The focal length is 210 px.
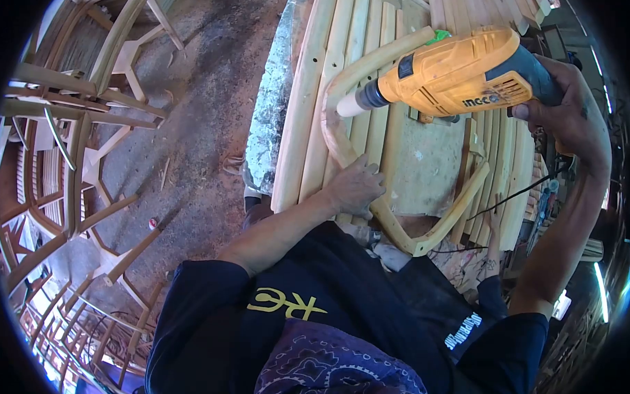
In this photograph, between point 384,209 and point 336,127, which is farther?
point 384,209

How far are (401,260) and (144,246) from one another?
1.474 m

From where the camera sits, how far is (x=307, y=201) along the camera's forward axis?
0.397 meters

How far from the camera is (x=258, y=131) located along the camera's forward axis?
48.4 cm

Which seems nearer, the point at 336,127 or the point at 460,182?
the point at 336,127

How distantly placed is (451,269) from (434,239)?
2068 millimetres

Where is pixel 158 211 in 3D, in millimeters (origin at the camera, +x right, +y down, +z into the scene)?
(-1003, 100, 1091)

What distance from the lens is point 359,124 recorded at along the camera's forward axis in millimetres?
464

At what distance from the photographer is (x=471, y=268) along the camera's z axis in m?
2.051

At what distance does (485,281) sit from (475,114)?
0.738m

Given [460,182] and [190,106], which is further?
[190,106]

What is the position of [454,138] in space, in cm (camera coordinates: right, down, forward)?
(53.5, -22.3, 66.5)

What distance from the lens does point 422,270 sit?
0.933 meters

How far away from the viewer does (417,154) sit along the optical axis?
0.630 meters

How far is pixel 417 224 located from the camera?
70.20 inches

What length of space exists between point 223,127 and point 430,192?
111.3cm

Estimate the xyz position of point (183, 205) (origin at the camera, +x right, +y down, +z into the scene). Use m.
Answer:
(-0.813, 0.054, 1.133)

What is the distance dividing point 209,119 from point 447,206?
50.82 inches

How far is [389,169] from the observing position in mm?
504

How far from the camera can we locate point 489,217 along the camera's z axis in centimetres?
67.8

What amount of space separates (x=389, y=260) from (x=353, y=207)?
3.014 feet

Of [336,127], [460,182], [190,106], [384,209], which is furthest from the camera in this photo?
[190,106]

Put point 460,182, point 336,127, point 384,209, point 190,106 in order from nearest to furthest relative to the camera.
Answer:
point 336,127 < point 384,209 < point 460,182 < point 190,106
